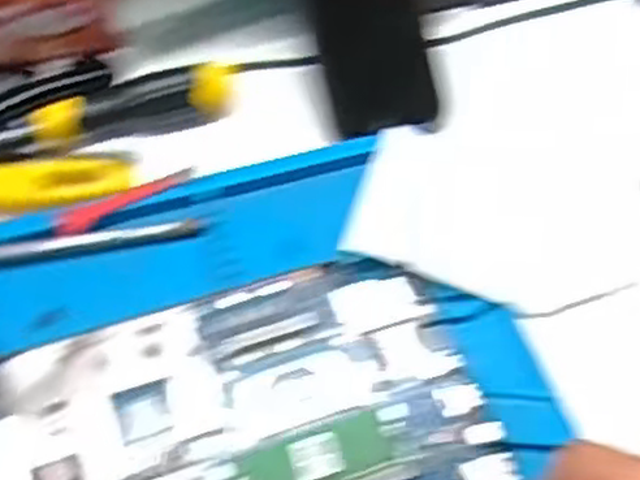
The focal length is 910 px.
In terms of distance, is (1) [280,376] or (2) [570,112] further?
(2) [570,112]

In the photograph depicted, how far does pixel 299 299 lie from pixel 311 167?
0.293 ft

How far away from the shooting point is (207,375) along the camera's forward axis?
0.398m

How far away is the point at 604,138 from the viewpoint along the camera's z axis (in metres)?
0.508

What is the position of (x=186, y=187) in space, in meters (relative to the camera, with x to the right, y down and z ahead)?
(-0.069, -0.027, 0.480)

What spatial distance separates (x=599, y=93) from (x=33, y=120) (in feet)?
1.064

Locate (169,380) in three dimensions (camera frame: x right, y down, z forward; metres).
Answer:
(-0.064, 0.060, 0.397)

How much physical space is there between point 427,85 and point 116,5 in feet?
0.621

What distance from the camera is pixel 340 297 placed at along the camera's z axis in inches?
16.73

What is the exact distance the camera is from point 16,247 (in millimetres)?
459

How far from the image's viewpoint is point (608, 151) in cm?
50.1

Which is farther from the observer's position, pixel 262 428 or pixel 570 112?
pixel 570 112

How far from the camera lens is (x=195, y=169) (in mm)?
492

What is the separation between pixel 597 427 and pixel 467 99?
0.673 feet

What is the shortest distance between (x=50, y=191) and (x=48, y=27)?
109mm

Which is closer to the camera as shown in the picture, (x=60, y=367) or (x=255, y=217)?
(x=60, y=367)

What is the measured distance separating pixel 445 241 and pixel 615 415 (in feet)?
0.401

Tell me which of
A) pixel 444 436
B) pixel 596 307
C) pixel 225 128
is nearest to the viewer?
pixel 444 436

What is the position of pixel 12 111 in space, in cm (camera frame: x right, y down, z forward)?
(-17.1, -7.3, 52.4)

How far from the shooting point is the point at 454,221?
18.78 inches

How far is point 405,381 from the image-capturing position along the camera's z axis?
39.9 cm

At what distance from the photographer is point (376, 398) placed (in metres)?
0.396

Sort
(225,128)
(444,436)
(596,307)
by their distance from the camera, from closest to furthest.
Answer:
(444,436) < (596,307) < (225,128)
